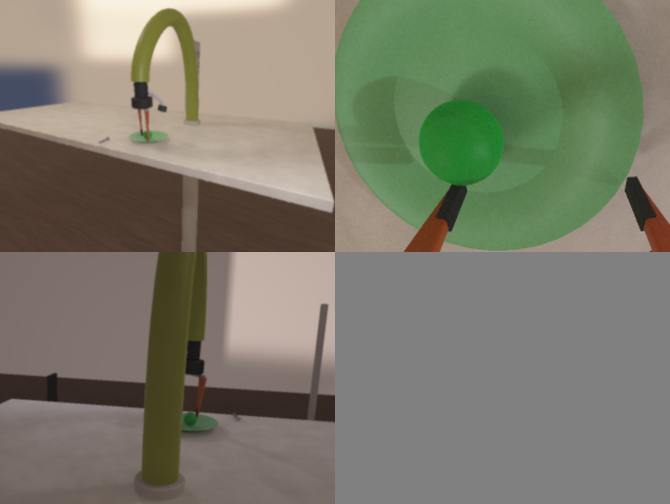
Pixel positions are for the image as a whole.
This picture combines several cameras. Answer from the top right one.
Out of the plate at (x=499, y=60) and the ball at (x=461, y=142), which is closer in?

ball

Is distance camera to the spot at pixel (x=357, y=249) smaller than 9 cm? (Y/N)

N

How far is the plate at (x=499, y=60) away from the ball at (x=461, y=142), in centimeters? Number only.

4.3

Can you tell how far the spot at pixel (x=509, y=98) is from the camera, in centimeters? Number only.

11.9

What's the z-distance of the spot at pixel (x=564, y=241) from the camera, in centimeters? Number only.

15.4

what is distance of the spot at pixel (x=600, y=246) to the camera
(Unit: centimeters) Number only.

15.3

